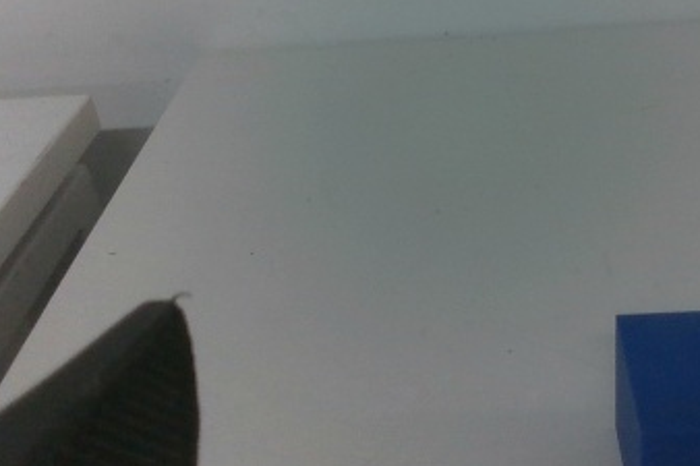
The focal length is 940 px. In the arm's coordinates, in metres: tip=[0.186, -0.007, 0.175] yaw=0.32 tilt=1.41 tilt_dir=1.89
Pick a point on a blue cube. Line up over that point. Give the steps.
Blue cube: pixel (690, 355)
Going straight down, the gripper lands: below the picture
Offset right in the picture ≈ 0.067 m
Offset up in the picture ≈ 0.124 m
Picture right, in the arm's axes = (cos(yaw), sin(yaw)) = (cos(0.32), sin(0.32)) = (0.949, 0.315)
Picture up, in the arm's axes = (-sin(yaw), cos(yaw)) = (-0.315, 0.949)
Move = offset right × picture right + offset up × picture up = 0.067 × (0.949, 0.315) + 0.124 × (-0.315, 0.949) = (0.025, 0.139) m
New position = tip + move = (0.186, -0.007) + (0.025, 0.139) = (0.211, 0.132) m
Length of the move = √(0.025² + 0.139²) = 0.141 m
Already lined up (within 0.02 m)? 0.141 ≥ 0.02, so no
